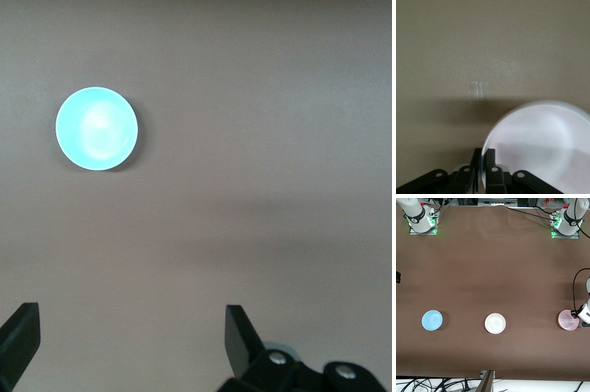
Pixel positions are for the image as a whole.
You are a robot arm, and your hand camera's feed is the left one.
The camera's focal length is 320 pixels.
The side offset from the fingertips to the blue bowl at <95, 127> works out to 8 cm left.
Along where the gripper points, the separation between its tips and the blue bowl at <95, 127> is 35 cm.
